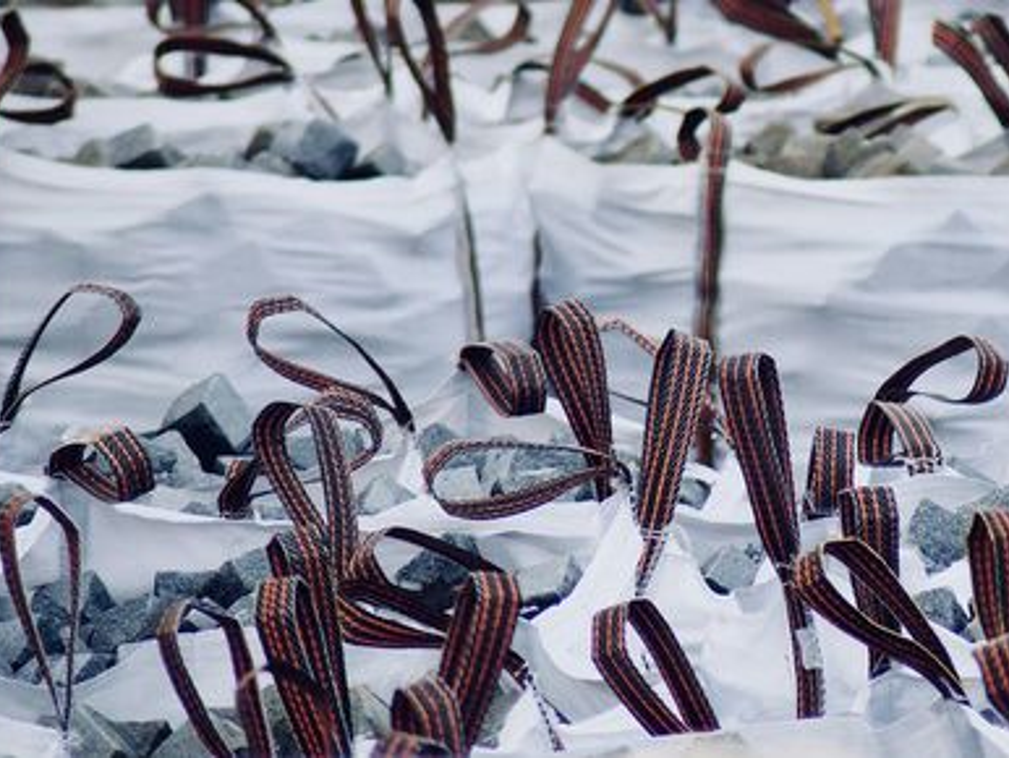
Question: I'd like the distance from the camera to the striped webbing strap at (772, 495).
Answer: It's roughly 364.0 cm from the lens.

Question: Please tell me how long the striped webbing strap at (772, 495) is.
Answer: My estimate is 38.0 cm.

